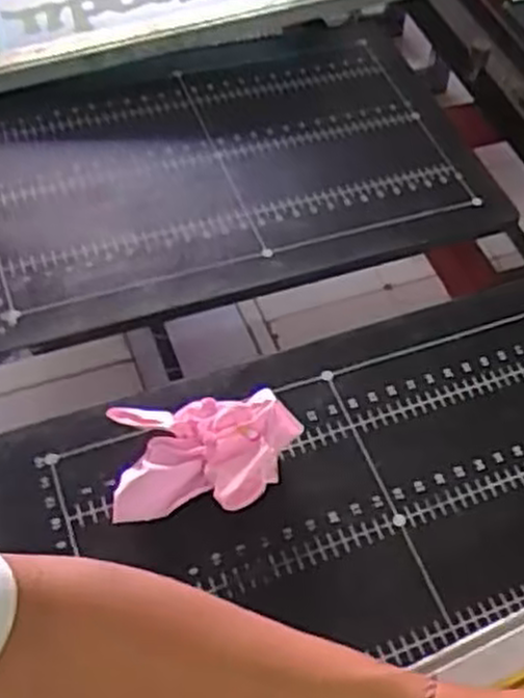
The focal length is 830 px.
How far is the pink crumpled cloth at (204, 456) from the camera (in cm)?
69.4
